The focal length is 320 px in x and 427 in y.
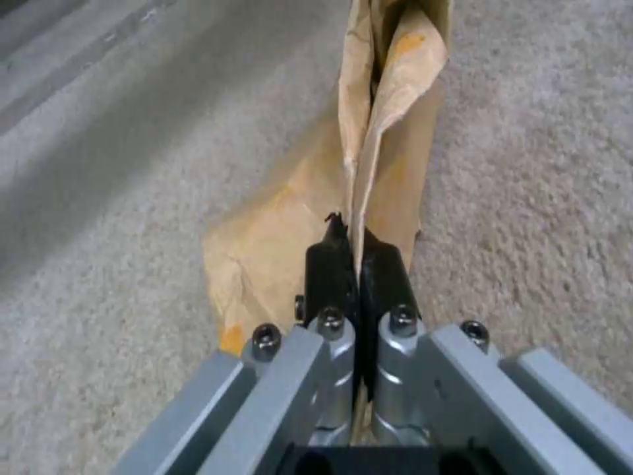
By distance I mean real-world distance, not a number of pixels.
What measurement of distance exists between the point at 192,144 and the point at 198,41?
10.9cm

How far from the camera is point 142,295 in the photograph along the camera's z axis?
18.4 cm

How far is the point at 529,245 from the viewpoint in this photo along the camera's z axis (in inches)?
5.58

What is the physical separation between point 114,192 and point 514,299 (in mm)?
254

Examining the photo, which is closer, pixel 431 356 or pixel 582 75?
pixel 431 356

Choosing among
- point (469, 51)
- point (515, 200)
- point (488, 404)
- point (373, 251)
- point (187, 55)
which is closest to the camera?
point (488, 404)

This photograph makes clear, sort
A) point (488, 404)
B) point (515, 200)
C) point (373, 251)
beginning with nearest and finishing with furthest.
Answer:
1. point (488, 404)
2. point (373, 251)
3. point (515, 200)

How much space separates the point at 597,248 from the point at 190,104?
0.264 meters

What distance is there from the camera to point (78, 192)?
0.243 meters

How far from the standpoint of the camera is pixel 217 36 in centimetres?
29.3

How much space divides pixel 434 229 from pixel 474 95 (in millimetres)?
75

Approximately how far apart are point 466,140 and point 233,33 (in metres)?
0.217

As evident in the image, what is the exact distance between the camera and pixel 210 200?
0.203 m

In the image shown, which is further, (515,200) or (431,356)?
(515,200)

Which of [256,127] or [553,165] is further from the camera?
[256,127]

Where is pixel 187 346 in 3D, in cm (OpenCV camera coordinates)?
(-6.6, 4.1, 16.2)

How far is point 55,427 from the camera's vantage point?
161mm

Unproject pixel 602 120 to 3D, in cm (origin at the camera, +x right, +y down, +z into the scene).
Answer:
(14.3, -4.4, 15.9)

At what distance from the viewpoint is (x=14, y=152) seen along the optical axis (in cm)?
29.9

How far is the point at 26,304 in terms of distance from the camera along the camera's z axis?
0.674ft

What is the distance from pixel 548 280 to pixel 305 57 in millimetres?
193

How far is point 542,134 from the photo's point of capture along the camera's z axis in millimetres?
164

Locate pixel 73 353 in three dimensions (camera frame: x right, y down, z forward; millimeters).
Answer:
(-137, 48, 179)
